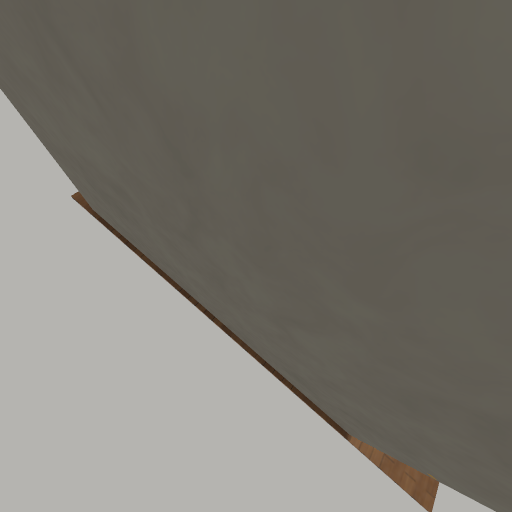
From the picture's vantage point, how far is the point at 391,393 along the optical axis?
3.086ft

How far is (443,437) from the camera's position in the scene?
91.7 cm

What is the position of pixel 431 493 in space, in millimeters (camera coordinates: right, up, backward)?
(1686, -2281, -2229)

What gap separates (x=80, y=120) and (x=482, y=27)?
132.8 centimetres

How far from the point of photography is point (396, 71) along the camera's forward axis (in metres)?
0.274

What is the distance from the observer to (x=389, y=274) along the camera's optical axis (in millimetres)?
502

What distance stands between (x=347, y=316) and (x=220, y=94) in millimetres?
685

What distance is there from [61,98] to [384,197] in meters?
1.328

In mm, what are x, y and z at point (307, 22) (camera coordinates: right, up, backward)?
(65, 296, -295)

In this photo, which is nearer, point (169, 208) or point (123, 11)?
point (123, 11)

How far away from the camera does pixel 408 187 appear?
355mm

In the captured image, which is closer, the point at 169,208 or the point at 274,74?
the point at 274,74

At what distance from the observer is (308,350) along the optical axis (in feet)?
4.081

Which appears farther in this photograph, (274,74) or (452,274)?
(452,274)

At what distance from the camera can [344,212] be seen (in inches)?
18.25

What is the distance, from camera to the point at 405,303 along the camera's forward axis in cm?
53.3

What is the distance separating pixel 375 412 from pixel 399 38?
5.099ft

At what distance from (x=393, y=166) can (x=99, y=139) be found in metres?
1.200

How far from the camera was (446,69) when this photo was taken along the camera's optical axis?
24.8 centimetres

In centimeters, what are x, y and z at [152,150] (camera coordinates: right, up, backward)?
(-35.4, 36.0, -79.3)

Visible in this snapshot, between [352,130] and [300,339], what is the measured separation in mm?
1057

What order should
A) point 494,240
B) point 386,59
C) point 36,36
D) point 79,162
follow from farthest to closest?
1. point 79,162
2. point 36,36
3. point 494,240
4. point 386,59

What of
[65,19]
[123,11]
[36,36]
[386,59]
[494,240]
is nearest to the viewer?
[386,59]
